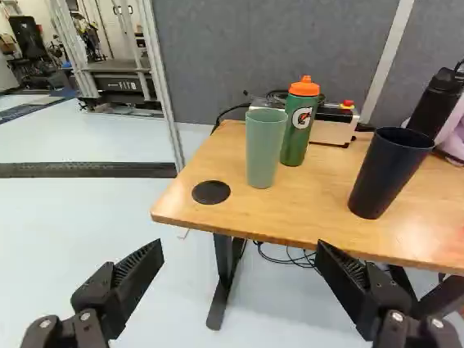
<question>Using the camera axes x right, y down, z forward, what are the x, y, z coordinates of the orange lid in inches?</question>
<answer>(5.8, -9.8, 17.2)</answer>
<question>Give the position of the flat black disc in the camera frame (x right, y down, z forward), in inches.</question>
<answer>(-2.6, -0.7, 18.5)</answer>
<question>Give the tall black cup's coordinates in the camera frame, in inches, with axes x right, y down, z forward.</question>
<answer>(10.0, -1.9, 12.8)</answer>
